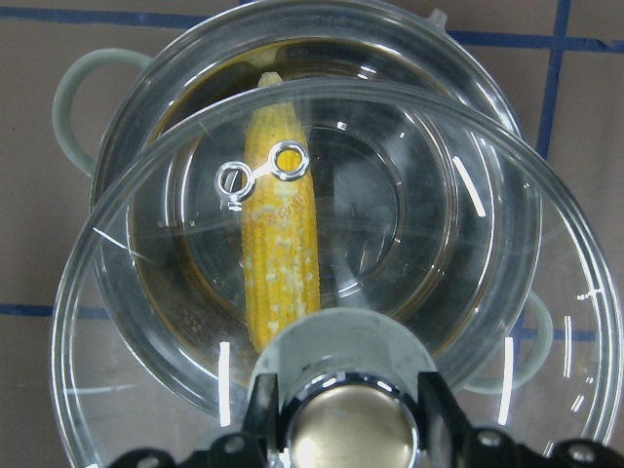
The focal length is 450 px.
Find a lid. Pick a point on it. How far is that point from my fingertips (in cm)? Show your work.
Where the fingertips would meet: at (347, 397), depth ≈ 16.0 cm
Lid: at (302, 197), depth ≈ 27.5 cm
Forward = object depth - fingertip depth = 27.5 - 16.0 = 11.5 cm
Right of the fingertips ≈ -1.9 cm
Down from the fingertips ≈ -8.0 cm
Straight-line distance = sqrt(forward^2 + right^2 + down^2) = sqrt(11.5^2 + (-1.9)^2 + (-8.0)^2) = 14.1 cm
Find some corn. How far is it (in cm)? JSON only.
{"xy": [280, 246], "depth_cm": 27.9}
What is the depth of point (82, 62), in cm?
23.6
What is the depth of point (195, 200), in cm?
25.7
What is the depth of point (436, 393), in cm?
13.8
